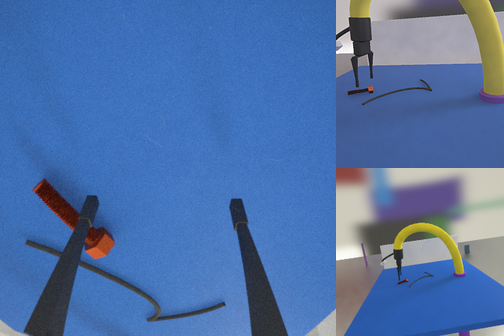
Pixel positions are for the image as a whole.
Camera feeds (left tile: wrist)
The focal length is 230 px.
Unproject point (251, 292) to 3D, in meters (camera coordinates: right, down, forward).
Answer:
(0.044, 0.066, 0.105)

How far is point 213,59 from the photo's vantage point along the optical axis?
0.413 ft

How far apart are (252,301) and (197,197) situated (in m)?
0.094

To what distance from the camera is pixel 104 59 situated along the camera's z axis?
0.128 meters

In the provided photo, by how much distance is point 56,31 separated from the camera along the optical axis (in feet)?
0.384

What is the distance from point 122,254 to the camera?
22.4 centimetres

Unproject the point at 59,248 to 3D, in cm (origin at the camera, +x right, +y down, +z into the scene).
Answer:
(-12.0, 9.0, 22.7)

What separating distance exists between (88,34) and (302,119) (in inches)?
6.02

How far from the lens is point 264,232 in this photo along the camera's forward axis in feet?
0.658

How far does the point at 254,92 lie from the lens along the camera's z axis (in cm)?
13.5

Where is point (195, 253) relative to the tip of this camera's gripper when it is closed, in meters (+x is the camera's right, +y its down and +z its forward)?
(0.031, 0.061, 0.056)

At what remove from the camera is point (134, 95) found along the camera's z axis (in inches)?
5.51

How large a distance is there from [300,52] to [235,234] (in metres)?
0.161

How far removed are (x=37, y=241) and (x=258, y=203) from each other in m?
0.234

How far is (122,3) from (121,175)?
0.120 metres

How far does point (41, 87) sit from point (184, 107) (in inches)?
3.93

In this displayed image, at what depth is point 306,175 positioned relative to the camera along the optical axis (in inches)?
6.52

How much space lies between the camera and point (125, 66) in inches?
5.12

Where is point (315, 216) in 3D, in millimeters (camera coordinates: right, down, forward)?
(144, 47, 190)
